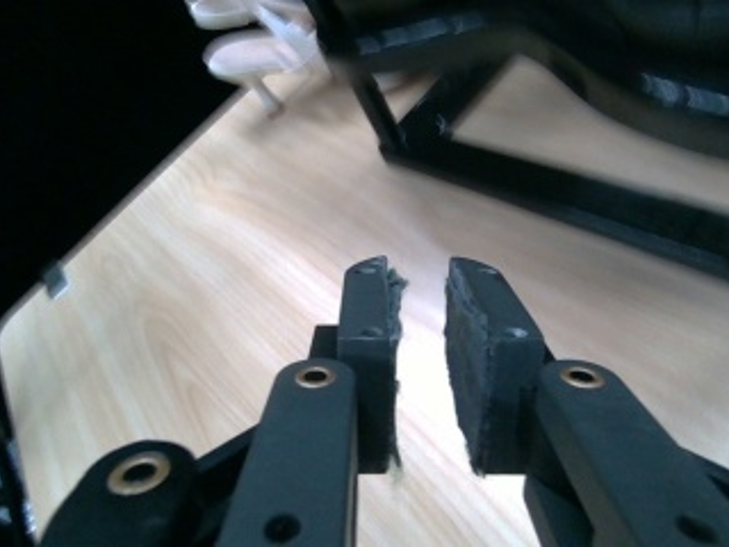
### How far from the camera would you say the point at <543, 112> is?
12.2 inches.

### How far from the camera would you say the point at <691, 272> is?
8.4 inches.

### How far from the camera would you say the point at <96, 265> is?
18.1 inches.

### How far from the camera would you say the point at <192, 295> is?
14.5 inches.

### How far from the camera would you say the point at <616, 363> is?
8.2 inches.

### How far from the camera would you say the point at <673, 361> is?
7.8 inches.

